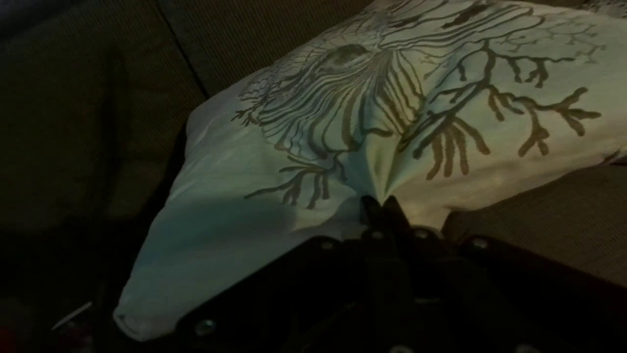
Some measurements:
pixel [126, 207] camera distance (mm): 622
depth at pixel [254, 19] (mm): 519
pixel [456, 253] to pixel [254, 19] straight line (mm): 492
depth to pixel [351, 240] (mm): 133
